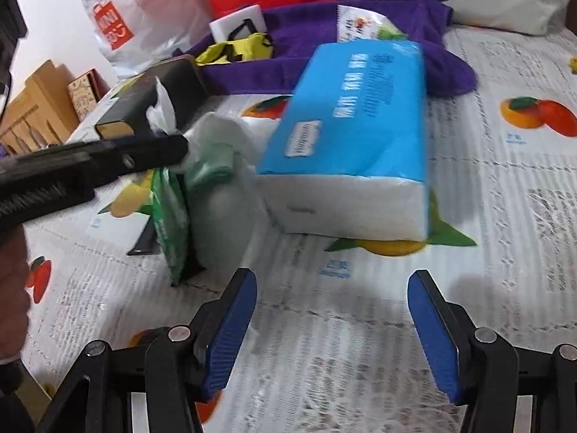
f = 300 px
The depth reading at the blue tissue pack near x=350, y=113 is 16.3 cm.
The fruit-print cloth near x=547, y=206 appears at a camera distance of 16.6 cm.
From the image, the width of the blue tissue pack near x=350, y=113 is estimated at 8.5 cm.
